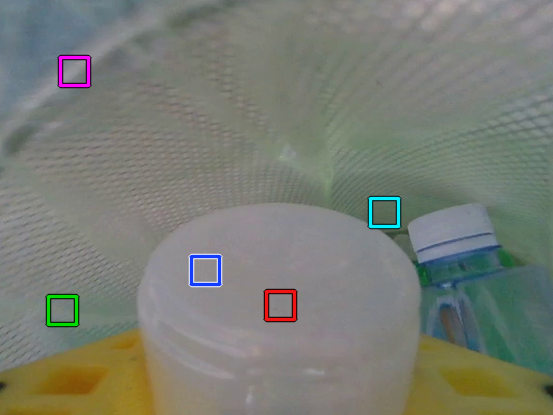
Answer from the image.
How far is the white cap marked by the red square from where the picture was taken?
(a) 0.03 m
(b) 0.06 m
b
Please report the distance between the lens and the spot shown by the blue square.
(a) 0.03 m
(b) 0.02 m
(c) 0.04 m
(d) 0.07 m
d
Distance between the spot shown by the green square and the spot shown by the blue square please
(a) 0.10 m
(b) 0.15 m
a
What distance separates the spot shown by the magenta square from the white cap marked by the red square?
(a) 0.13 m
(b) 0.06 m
b
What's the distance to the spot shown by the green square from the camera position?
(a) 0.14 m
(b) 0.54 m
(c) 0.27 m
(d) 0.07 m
a
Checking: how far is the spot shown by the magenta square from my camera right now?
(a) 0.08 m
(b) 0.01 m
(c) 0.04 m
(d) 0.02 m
a
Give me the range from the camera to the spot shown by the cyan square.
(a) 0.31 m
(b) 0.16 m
b
